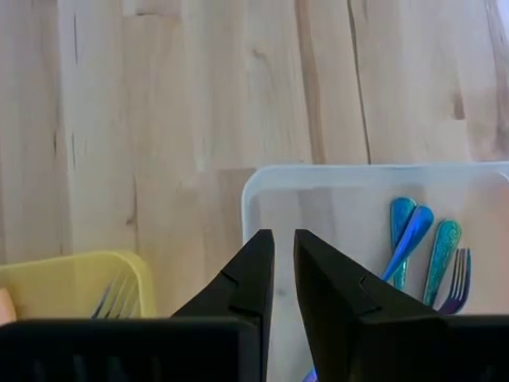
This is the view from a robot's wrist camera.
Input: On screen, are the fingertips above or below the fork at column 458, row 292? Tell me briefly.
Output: The fingertips appear above the fork at column 458, row 292 in the frame.
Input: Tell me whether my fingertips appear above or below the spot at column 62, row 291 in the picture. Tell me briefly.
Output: The fingertips appear above the spot at column 62, row 291 in the picture.
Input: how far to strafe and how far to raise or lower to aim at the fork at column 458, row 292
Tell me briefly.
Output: Shift it 0.138 m right and 0.106 m down.
